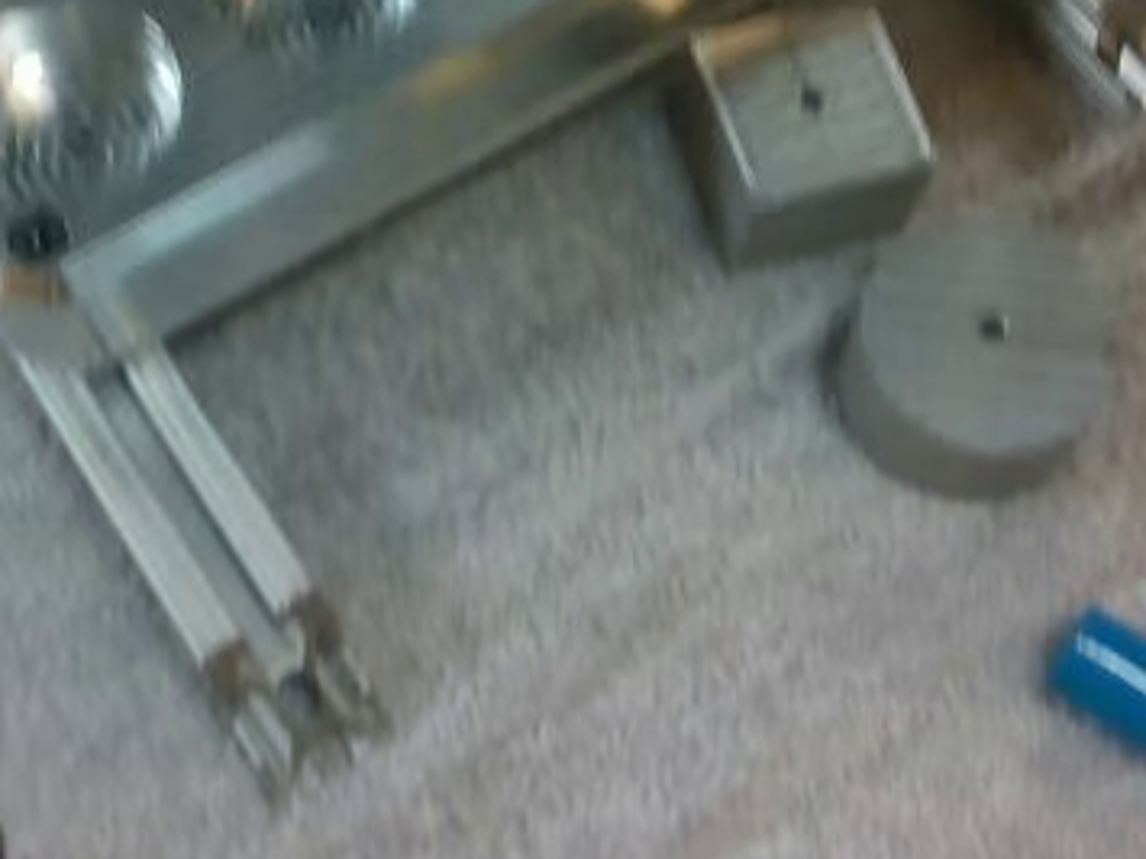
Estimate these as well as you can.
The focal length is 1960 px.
> Sweeping your eyes across the image from left to right, which do you reach first, the grey block at pixel 805,134 or the blue cylinder at pixel 1128,683?
the grey block
> Cutting away the image from the top down, is the blue cylinder at pixel 1128,683 gone before the grey block at pixel 805,134?
no
> For the blue cylinder at pixel 1128,683 to come late in a sideways sweep across the picture, which side should the sweep start on, right or left?
left
